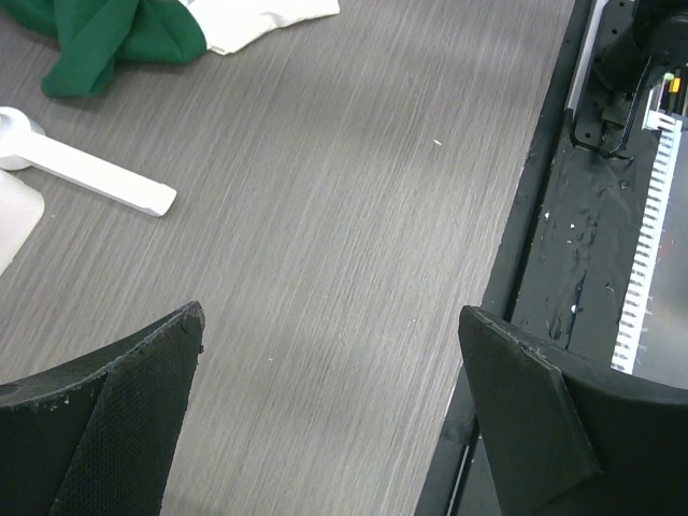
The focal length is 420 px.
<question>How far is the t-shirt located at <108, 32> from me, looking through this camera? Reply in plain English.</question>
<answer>About 40.6 centimeters.</answer>
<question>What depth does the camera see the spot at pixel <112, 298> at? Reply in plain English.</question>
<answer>That's 41.0 centimeters.</answer>
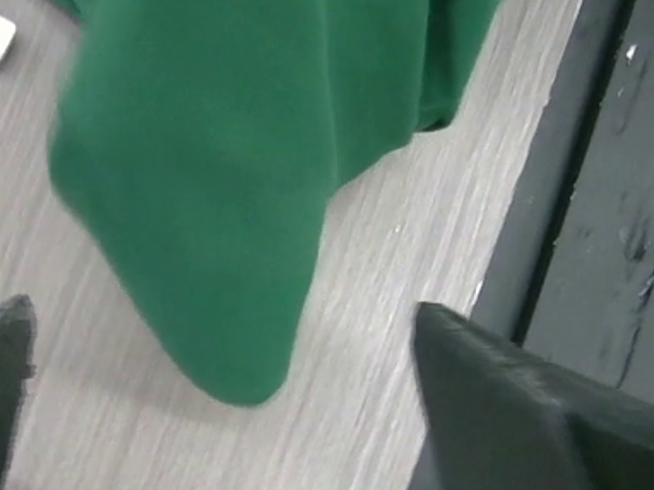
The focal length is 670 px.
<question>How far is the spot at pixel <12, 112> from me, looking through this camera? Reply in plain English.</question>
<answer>About 40.6 centimeters.</answer>
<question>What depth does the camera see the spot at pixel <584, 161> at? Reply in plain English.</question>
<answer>That's 42.9 centimeters.</answer>
